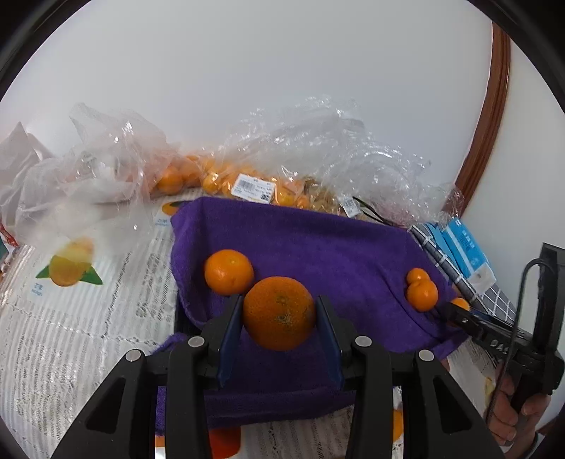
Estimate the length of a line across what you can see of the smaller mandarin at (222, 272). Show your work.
Actual span ≈ 4.1 cm
Edge pixels: (204, 276), (253, 268)
Apparent span = √((253 - 204)² + (276 - 268)²) = 50 px
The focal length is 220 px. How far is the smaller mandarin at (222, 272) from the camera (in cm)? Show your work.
Distance = focal length × actual span / apparent span = 220 × 4.1 / 50 = 18.0 cm
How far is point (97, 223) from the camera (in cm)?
19.0
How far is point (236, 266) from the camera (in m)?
0.169
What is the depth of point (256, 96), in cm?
30.7
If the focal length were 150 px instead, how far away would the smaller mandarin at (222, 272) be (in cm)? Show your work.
Distance = focal length × actual span / apparent span = 150 × 4.1 / 50 = 12.3 cm
